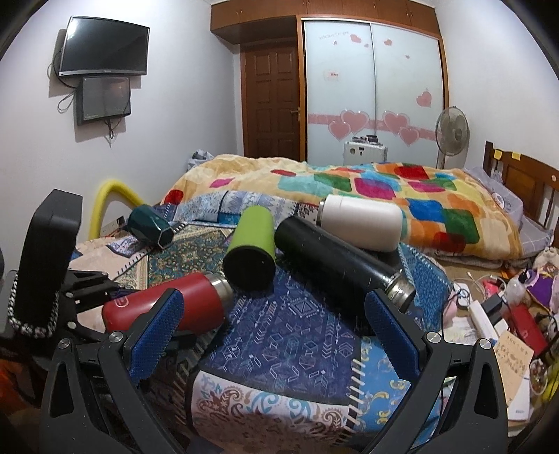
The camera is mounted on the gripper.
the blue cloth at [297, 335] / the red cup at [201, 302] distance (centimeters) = 10.1
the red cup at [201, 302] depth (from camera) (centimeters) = 17.2
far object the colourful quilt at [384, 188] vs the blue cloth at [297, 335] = colourful quilt
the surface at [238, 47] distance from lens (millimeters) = 2144
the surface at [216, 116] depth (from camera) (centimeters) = 219.9
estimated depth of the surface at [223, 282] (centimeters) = 19.6
